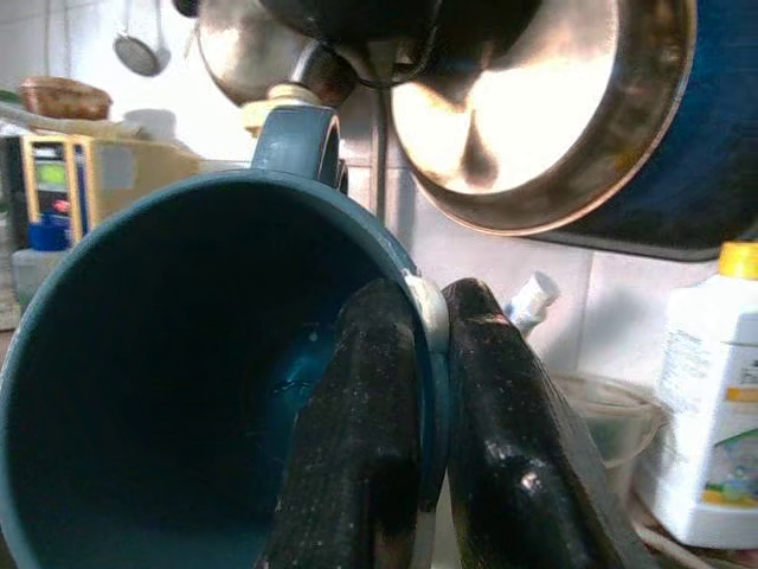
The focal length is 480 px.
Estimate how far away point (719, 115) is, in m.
0.345
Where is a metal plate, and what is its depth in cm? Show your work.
Position in the image: (519, 145)
Edge pixels: (394, 117), (672, 117)
Apparent size = 672 − 394 = 278 px
Physical size ≈ 23.4 cm
Distance = focal length × physical size / apparent size = 480 × 23.4 / 278 = 40.4 cm
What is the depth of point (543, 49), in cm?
36.3
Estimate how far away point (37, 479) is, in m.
0.092
